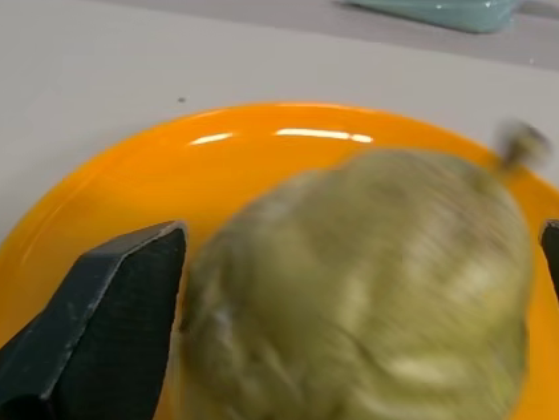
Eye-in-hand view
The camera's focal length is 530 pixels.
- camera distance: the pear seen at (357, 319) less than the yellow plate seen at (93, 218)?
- yes
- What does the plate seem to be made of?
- Shiny plastic
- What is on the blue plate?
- The plate is orange, not blue, and it holds a greenish pear-like object.
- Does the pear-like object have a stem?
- Yes, a short dark stem sticks out of it.
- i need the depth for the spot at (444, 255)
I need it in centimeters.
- roughly 7.4 cm
